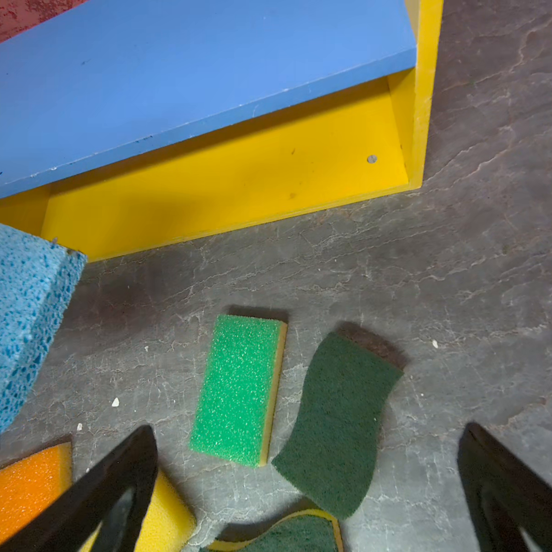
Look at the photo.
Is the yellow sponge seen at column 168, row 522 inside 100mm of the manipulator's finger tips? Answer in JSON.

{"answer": false}

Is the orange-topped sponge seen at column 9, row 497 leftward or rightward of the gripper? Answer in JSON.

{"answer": "left"}

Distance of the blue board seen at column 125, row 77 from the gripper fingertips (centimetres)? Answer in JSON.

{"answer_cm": 29.2}

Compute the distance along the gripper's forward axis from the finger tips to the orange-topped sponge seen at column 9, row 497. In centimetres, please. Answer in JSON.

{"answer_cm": 12.0}

